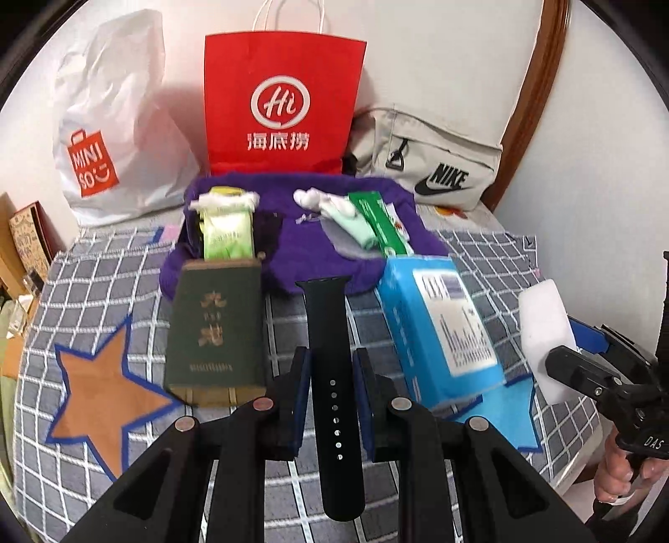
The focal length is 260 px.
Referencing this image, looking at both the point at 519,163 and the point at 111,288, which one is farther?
the point at 519,163

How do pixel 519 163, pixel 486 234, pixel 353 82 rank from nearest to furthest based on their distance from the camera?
1. pixel 353 82
2. pixel 486 234
3. pixel 519 163

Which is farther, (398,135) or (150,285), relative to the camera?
(398,135)

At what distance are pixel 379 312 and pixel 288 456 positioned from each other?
23.2 cm

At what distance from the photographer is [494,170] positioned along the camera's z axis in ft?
1.447

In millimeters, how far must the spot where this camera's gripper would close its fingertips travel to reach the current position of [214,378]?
84

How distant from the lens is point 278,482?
16.2 cm

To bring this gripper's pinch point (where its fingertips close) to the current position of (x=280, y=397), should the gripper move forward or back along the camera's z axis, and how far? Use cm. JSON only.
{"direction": "back", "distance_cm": 4.6}

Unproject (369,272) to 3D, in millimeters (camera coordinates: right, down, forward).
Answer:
(43, -19, 277)

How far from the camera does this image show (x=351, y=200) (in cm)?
34.0

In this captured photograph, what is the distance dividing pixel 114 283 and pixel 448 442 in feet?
1.185

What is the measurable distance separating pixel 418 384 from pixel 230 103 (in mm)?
421

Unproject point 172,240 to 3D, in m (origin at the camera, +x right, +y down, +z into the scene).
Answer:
(-0.216, -0.067, 0.299)

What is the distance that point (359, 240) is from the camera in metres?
0.316

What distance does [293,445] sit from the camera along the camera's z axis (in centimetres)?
6.7

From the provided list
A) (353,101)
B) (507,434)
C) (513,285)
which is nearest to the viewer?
(507,434)

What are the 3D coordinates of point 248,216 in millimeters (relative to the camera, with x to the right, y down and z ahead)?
(-89, -80, 261)

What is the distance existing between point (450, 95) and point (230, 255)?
0.569 metres

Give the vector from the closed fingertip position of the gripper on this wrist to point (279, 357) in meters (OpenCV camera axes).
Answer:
(-0.048, 0.029, 0.104)

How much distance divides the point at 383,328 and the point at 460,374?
0.104 metres

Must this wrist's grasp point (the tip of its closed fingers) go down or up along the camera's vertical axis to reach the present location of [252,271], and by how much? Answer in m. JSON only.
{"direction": "up", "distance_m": 0.051}

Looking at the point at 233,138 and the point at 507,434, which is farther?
the point at 233,138

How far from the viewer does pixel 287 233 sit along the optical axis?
1.083ft

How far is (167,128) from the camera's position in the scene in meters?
0.255

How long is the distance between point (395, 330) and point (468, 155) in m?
0.400

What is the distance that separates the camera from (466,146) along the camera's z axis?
40.0 cm

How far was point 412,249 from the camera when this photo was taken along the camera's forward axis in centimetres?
35.0
